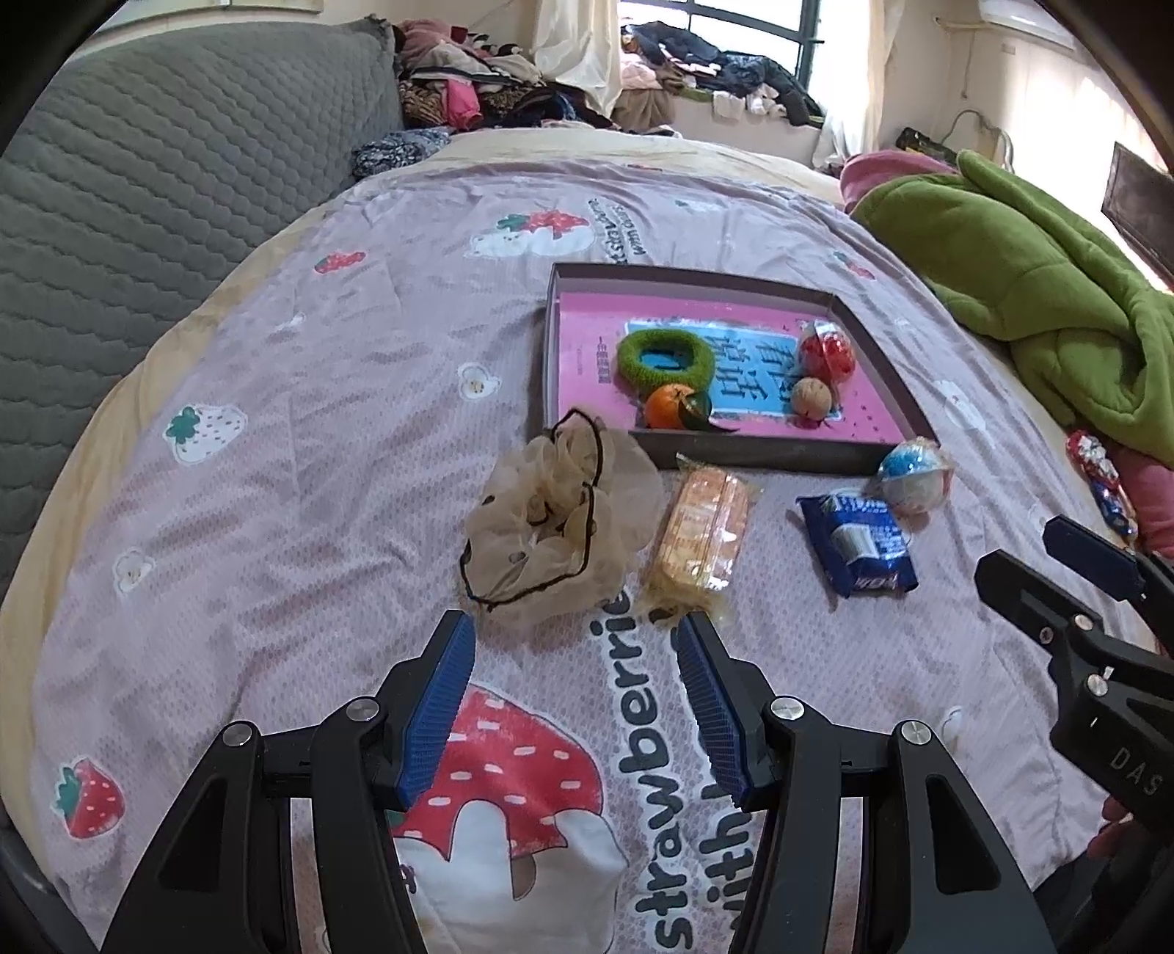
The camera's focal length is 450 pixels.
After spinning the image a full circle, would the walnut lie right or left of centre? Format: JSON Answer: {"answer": "right"}
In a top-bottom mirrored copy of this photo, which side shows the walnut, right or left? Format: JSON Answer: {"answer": "right"}
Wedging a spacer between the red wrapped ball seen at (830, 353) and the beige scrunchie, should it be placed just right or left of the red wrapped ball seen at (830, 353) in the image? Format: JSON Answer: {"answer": "left"}
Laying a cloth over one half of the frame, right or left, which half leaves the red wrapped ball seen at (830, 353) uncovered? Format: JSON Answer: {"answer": "left"}
